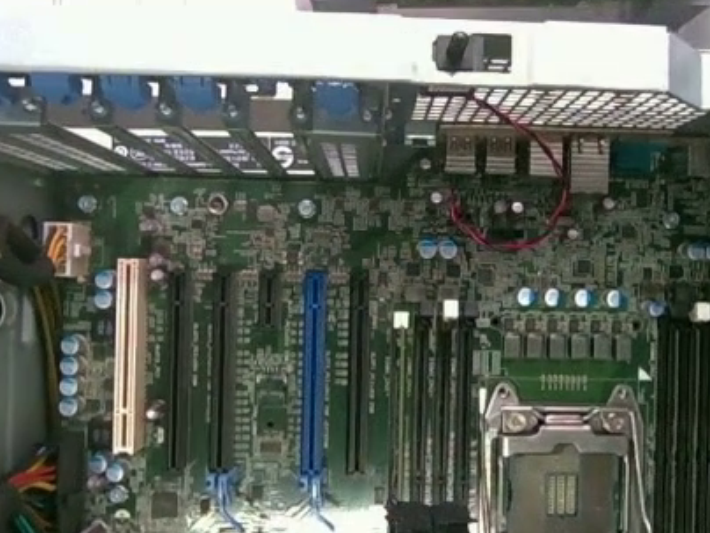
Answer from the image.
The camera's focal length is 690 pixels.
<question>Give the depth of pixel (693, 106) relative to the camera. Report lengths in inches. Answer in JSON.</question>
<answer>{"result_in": 7.2}</answer>
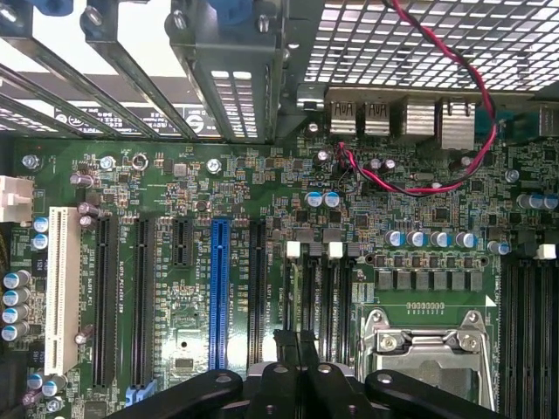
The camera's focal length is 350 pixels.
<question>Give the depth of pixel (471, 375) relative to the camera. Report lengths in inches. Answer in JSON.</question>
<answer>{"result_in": 7.6}</answer>
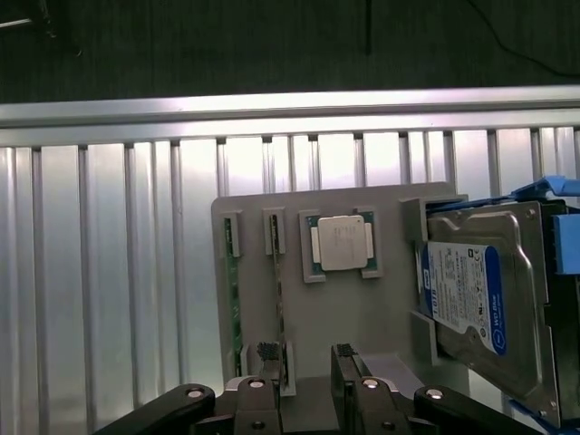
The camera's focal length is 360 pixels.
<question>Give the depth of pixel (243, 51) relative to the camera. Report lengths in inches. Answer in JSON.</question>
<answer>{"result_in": 45.8}</answer>
